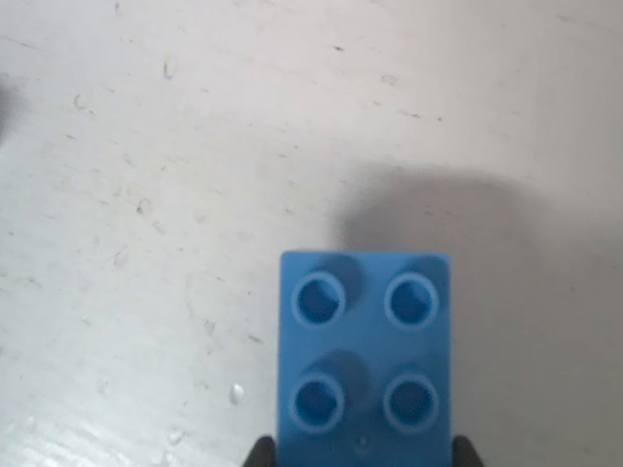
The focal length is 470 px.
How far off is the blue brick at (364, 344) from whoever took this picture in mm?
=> Around 85 millimetres.
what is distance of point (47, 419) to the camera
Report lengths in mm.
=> I'd estimate 129 millimetres.
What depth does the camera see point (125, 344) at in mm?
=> Close to 126 millimetres.
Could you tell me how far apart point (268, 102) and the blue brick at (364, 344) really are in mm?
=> The distance is about 65 millimetres.
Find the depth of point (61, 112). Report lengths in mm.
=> Somewhere near 129 millimetres.
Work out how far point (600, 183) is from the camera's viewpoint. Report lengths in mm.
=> About 110 millimetres from the camera.
